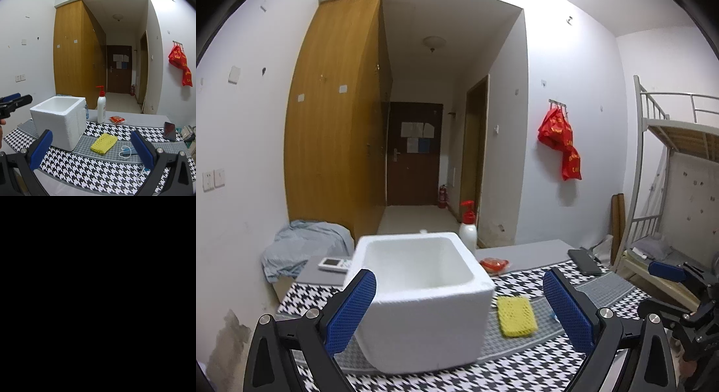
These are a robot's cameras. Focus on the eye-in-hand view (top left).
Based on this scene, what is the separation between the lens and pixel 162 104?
120.1 cm

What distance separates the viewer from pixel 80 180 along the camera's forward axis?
19.2 centimetres

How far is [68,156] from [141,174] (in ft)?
0.86

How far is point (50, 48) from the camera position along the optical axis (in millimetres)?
1404

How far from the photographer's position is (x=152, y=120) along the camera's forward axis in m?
0.52

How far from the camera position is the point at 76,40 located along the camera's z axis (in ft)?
4.41

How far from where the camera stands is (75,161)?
262 millimetres

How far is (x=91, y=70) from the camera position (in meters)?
1.99

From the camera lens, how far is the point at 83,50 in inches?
58.00

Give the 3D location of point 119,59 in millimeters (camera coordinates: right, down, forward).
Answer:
(908, -1585, 3585)

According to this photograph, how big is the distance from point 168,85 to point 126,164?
1.34 meters

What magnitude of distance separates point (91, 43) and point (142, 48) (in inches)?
60.56

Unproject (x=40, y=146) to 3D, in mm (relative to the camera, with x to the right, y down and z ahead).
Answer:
(-55, 46, 69)

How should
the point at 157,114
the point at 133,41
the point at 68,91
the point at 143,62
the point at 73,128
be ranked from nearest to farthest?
the point at 73,128
the point at 157,114
the point at 68,91
the point at 143,62
the point at 133,41

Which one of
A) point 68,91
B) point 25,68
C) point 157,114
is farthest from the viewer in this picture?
point 68,91

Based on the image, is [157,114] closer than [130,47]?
Yes

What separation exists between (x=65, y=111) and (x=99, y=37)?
2931 mm

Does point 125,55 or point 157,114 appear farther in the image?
point 125,55

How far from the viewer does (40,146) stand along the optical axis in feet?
0.23

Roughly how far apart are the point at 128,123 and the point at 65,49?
156.9 centimetres

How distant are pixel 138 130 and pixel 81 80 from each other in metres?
1.30

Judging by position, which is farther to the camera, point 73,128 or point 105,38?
point 105,38

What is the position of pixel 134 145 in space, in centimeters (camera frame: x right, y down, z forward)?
(4.4, 5.5, 9.4)
